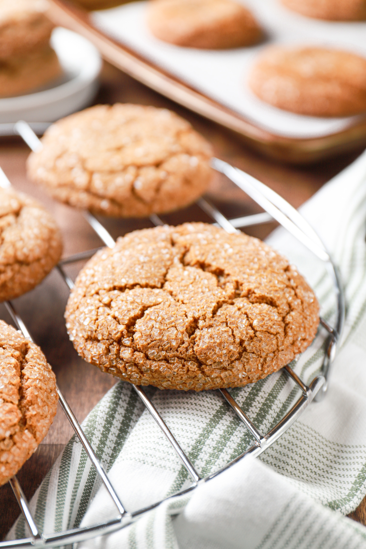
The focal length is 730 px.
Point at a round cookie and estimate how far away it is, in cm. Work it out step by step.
Position in the image: (190, 308)
Edges: (67, 306), (318, 311)
Span in pixels = √((318 - 67)² + (311 - 306)²) = 251 px
Physical span ≈ 7.4 cm
Depth = focal length × physical span / span in pixels = 730 × 7.4 / 251 = 21.5 cm
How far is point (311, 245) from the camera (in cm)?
25.8
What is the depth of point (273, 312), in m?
0.22
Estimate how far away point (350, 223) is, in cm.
26.8
